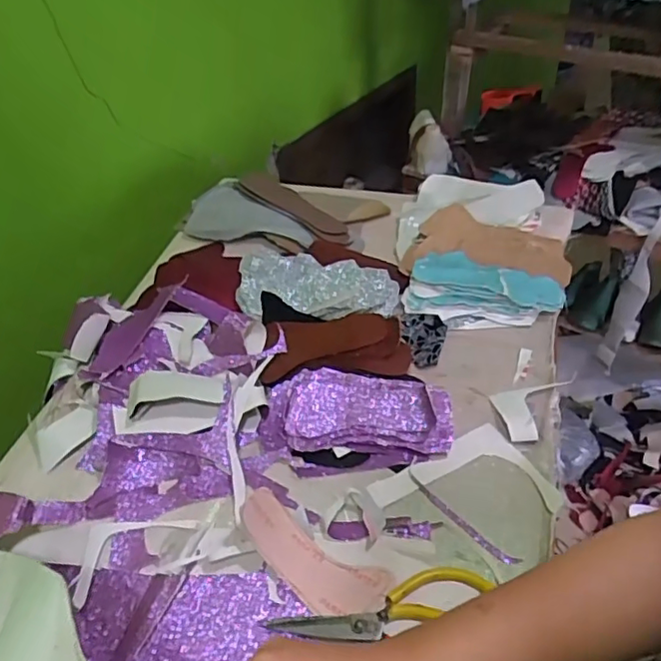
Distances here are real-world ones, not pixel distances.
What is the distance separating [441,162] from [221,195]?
22.89 inches

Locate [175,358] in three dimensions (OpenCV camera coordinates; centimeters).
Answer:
(-19.3, 3.5, 72.2)

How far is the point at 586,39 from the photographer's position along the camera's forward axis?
4.199ft

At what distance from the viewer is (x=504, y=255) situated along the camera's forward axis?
842 mm

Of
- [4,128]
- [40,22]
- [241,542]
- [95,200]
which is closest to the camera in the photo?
[241,542]

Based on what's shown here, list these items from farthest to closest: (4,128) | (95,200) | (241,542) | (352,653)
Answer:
(95,200) → (4,128) → (241,542) → (352,653)

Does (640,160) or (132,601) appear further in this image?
(640,160)

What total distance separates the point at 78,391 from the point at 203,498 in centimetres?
22.1

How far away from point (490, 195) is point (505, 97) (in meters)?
0.74

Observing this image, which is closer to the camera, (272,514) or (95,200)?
(272,514)

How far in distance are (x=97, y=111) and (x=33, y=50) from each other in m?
0.14

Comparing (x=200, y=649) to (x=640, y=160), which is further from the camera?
(x=640, y=160)

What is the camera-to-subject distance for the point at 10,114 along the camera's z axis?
1.09 m

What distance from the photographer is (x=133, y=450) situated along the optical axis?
24.65 inches

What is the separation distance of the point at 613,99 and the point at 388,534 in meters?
1.24

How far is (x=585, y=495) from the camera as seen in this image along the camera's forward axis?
1407 millimetres

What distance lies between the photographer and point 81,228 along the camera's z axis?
4.246 ft

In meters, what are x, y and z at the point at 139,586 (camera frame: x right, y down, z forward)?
(-0.180, 0.242, 0.543)

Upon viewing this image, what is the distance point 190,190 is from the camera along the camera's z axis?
128.9 cm

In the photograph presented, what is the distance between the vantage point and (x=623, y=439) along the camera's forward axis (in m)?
1.51

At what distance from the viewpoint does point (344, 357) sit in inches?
28.32

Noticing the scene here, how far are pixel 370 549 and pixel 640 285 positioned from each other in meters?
0.92

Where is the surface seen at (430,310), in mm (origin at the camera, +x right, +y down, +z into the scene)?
(137, -28, 797)
